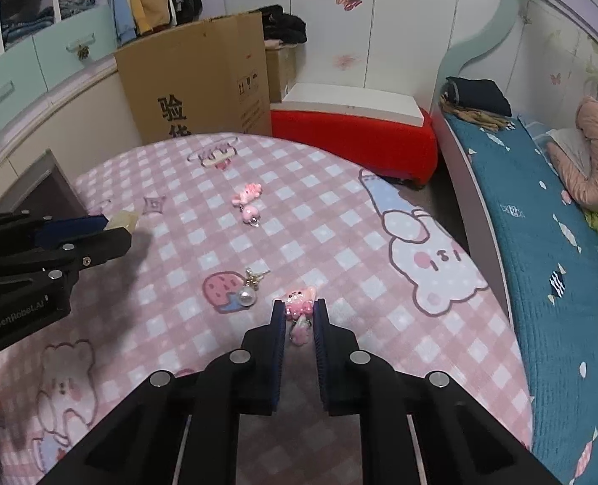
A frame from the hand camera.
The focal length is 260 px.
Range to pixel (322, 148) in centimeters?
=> 114.0 cm
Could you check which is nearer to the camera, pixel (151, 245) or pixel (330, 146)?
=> pixel (151, 245)
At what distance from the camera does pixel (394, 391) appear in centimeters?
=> 6.2 cm
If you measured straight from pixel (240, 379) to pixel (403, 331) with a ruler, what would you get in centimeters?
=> 9.3 cm
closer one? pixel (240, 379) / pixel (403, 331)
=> pixel (240, 379)
